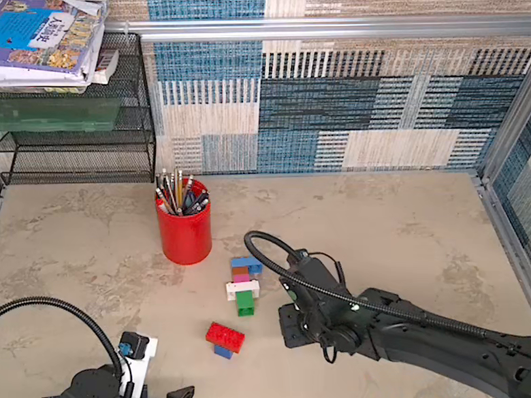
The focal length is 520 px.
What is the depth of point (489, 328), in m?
0.981
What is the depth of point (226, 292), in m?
1.000
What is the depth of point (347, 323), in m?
0.636
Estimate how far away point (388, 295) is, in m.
0.647
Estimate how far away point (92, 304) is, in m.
1.020
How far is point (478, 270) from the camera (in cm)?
106.1
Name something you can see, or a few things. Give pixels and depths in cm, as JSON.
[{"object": "red pencil cup", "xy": [186, 240], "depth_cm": 103.1}, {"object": "pencils in cup", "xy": [177, 194], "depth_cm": 102.5}]
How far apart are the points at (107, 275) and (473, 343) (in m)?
0.728
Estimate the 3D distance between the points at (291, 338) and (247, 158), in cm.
55.4
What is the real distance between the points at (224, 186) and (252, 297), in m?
0.319
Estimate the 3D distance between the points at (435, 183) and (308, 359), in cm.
57.2
